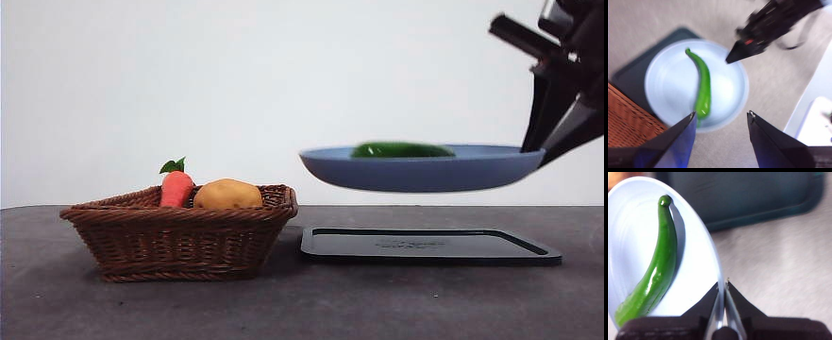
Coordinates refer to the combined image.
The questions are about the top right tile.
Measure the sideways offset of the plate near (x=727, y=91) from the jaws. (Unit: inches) Right 0.4 in
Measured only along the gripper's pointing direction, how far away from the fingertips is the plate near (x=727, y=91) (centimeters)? 28.1 cm
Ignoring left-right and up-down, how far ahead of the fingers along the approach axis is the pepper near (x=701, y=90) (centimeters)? 20.9 cm
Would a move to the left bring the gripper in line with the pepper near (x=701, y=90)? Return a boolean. True
